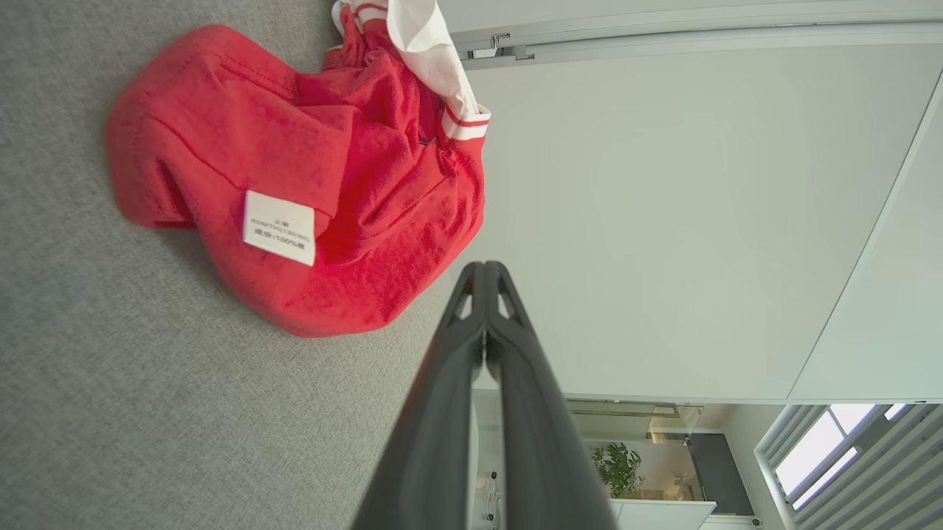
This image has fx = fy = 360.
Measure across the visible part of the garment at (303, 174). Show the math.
Physical size ≈ 18.2 cm
Endpoints: (121, 211), (484, 139)
Apparent size = √((484 − 121)² + (211 − 139)²) = 370 px
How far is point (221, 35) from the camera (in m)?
0.125
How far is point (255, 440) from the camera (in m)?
0.160
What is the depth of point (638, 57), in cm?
60.0
